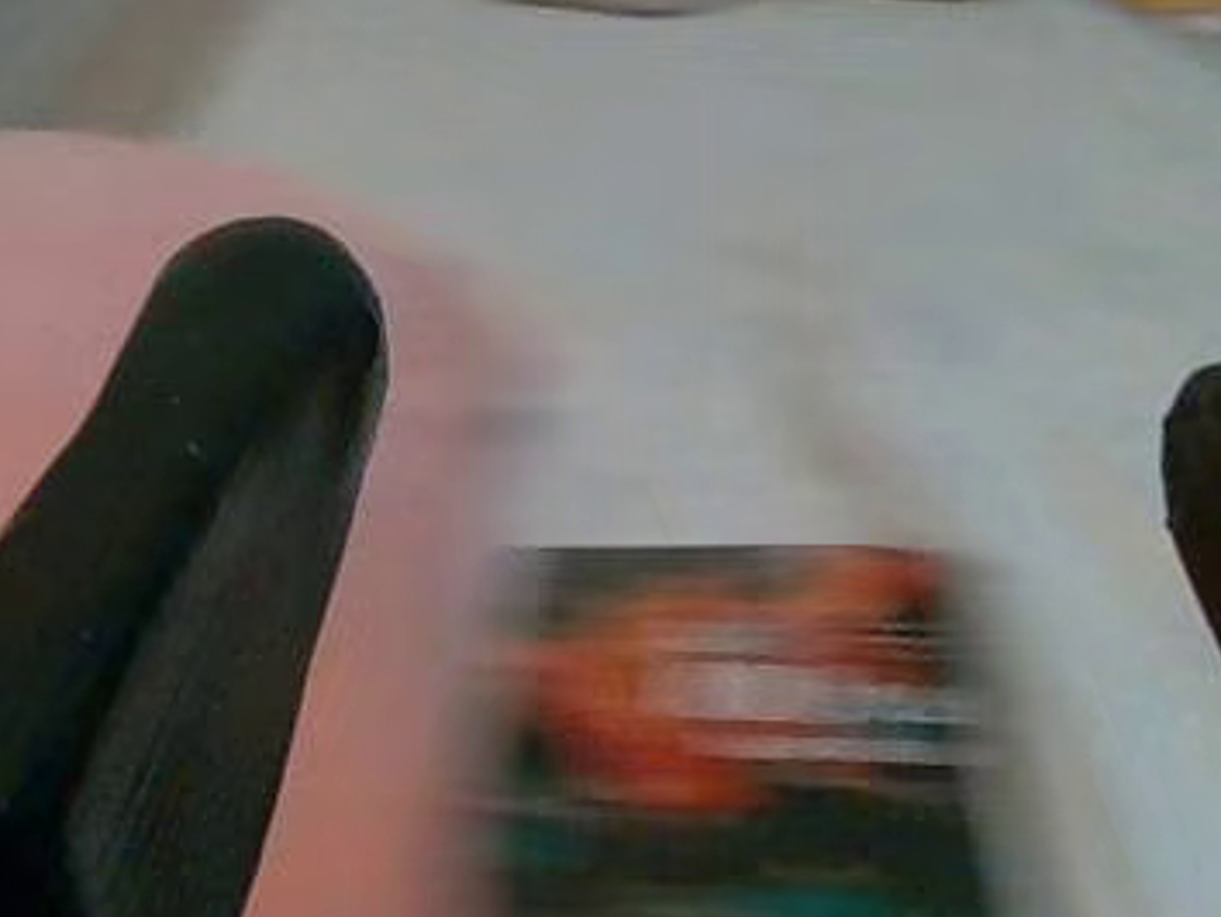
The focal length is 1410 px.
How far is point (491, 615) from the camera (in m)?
0.442
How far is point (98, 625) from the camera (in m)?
0.062
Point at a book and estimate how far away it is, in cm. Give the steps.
Position in the image: (736, 839)
Edge pixels: (494, 822), (970, 822)
Apparent span = 970 - 494 = 476 px
Actual span ~ 12.7 cm
Distance from the camera = focal length * actual span / apparent span = 1410 * 12.7 / 476 = 37.6 cm
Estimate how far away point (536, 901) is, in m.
0.342
